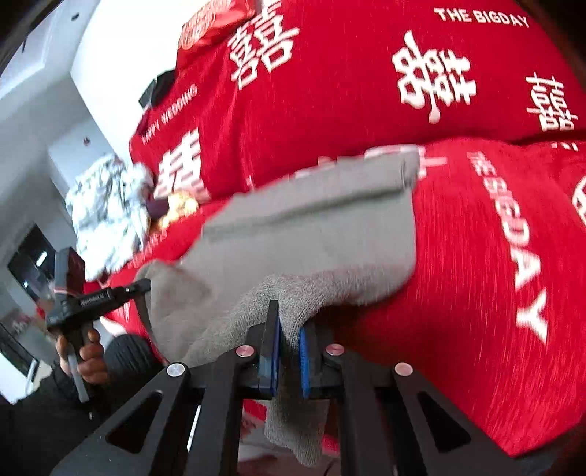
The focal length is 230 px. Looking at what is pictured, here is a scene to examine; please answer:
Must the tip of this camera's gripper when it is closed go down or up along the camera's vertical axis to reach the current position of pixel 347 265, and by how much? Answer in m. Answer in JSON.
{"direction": "up", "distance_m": 0.022}

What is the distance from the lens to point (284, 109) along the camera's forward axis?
477mm

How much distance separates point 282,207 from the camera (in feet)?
1.122

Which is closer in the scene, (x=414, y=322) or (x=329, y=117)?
(x=414, y=322)

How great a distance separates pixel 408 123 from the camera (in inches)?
14.65

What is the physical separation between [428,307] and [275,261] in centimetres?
17.4

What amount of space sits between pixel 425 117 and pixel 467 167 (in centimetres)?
18.7

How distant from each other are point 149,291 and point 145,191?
82.4 cm

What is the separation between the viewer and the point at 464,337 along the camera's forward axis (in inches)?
4.39

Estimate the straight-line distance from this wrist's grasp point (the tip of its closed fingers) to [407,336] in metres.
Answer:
0.088

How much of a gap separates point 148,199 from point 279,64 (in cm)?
83.0

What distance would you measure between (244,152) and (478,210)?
23.82 inches

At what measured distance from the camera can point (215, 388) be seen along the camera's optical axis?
0.188 feet

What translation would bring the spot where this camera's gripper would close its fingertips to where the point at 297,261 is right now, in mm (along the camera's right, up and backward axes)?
(10, 24, -116)

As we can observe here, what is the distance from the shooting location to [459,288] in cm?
13.3

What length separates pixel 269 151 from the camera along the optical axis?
1.864 feet

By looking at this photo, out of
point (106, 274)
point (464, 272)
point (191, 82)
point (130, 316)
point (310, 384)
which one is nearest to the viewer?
point (310, 384)

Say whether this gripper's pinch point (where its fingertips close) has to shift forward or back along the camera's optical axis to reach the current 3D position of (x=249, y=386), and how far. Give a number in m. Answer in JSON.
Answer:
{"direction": "back", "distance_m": 0.064}

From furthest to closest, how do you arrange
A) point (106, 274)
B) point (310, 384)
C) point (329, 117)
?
point (106, 274) > point (329, 117) > point (310, 384)

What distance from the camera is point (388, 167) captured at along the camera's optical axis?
0.297m

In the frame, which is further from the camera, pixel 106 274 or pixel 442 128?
pixel 106 274

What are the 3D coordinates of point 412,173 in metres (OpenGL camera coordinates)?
(0.166, 0.102, -0.254)

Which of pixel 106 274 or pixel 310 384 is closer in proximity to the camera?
pixel 310 384

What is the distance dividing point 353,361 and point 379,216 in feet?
0.628

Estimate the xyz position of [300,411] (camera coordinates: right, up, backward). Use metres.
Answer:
(0.006, -0.081, -0.093)

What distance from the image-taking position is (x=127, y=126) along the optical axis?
114.6 cm

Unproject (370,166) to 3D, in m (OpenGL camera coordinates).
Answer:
(0.134, 0.135, -0.332)
